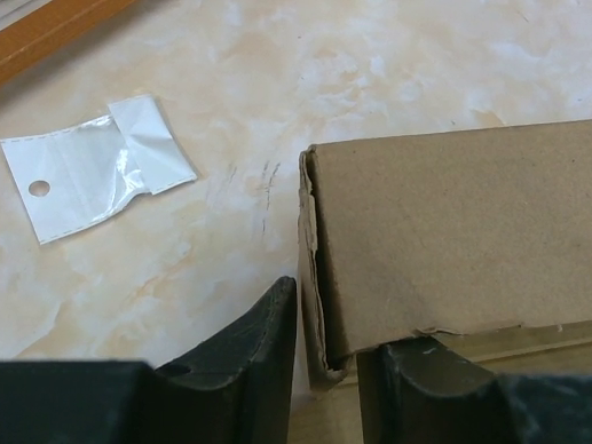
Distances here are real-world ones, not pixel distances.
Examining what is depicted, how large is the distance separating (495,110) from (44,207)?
213 millimetres

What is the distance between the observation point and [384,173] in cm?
10.3

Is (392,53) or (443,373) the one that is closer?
(443,373)

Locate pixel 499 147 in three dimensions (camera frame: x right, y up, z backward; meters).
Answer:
(0.050, 0.018, -0.107)

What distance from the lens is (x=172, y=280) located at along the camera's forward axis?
7.31 inches

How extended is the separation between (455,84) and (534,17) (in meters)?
0.071

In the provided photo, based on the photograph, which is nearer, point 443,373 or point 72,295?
point 443,373

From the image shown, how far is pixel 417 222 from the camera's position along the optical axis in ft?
0.326

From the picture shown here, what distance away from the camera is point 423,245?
98 mm

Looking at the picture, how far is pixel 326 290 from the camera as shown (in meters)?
0.098

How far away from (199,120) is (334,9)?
0.327 feet

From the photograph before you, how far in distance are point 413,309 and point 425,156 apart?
0.037 metres

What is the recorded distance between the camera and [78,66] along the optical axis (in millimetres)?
228

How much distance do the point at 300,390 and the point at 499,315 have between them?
96 millimetres

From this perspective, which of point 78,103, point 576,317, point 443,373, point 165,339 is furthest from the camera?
point 78,103

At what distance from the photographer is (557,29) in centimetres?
24.1

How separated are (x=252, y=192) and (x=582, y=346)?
15.2 centimetres

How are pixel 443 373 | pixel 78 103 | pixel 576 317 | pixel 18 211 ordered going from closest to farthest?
pixel 443 373
pixel 576 317
pixel 18 211
pixel 78 103

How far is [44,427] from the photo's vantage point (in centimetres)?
3.2

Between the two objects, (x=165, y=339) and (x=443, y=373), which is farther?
(x=165, y=339)

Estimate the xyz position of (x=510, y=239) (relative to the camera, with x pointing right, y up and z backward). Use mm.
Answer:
(49, -4, -99)

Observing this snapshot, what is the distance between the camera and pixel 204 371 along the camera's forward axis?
0.241 ft

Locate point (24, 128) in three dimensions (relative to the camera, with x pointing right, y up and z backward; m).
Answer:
(-0.126, 0.043, -0.214)
